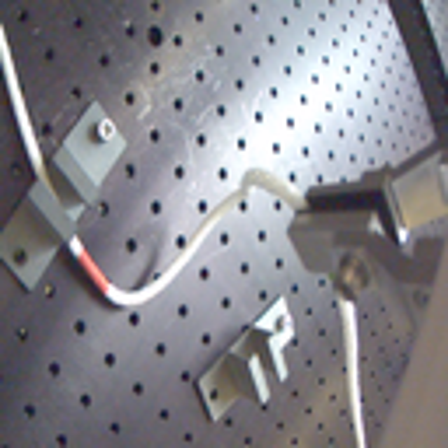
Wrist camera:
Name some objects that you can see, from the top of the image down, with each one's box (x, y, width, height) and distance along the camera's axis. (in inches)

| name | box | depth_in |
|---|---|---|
| white cable | [0, 24, 56, 172] | 6.9 |
| gray metal bracket | [0, 102, 126, 188] | 6.9 |
| gray clamp block | [49, 102, 77, 118] | 7.9 |
| gray clamp block | [0, 182, 74, 108] | 7.2 |
| gray metal bracket | [200, 298, 94, 122] | 10.7 |

